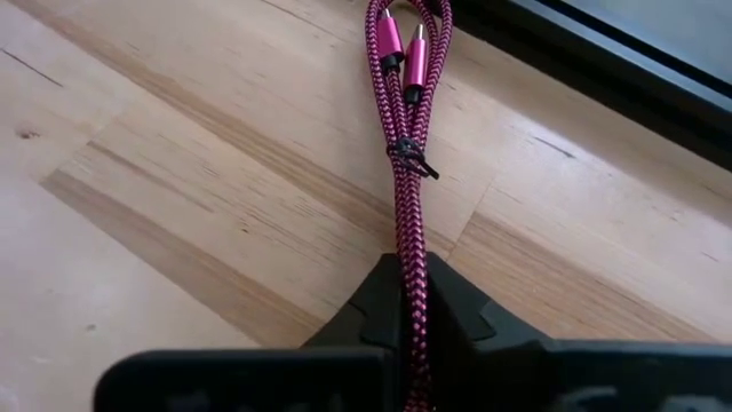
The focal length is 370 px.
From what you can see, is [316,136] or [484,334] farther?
[316,136]

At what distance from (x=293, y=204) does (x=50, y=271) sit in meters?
0.053

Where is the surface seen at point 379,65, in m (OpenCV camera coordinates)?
(0.001, -0.039, 0.102)

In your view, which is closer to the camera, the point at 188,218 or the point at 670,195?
the point at 188,218

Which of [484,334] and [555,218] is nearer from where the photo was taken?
[484,334]

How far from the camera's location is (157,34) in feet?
0.331

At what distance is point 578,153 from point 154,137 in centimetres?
11.5

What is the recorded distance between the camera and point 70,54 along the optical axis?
0.096 m

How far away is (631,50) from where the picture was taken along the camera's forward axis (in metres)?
0.120

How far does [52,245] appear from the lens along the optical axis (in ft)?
0.267

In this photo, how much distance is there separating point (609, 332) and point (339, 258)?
70 mm

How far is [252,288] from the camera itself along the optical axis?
3.30 inches

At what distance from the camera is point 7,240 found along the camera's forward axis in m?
0.080

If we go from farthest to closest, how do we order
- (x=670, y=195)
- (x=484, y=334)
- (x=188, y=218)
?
(x=670, y=195) > (x=188, y=218) > (x=484, y=334)

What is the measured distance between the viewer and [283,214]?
0.298 feet

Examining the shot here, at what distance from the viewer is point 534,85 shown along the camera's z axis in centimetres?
11.4

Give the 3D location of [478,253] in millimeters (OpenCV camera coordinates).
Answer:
(26, 12, 95)

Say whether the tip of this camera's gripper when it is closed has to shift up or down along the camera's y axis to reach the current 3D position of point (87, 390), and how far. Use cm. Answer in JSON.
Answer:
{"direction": "down", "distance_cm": 1.8}

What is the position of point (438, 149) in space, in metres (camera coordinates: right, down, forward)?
(0.018, -0.016, 0.102)

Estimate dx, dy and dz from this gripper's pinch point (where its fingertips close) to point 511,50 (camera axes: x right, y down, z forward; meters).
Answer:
(0.033, -0.068, 0.008)

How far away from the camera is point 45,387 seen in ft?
0.241

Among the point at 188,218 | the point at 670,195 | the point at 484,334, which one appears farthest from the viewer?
the point at 670,195

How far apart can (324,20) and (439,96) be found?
41mm

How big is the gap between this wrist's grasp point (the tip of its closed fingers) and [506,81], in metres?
0.064

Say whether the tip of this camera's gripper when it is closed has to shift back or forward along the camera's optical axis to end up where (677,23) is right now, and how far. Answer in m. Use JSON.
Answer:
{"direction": "forward", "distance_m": 0.021}

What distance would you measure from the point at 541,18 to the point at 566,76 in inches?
0.80

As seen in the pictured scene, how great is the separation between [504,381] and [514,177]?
68 mm
